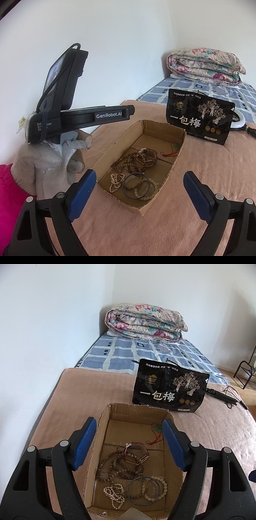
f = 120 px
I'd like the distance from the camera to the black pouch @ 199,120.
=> Approximately 13.8 inches
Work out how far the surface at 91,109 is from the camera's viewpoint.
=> Approximately 4.9 inches
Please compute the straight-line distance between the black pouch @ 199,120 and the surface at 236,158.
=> Approximately 7.2 inches
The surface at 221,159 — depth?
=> Approximately 10.8 inches
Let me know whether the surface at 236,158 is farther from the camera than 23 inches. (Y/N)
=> N
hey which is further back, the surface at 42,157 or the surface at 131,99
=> The surface at 131,99
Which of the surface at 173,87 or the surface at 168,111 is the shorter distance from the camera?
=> The surface at 168,111
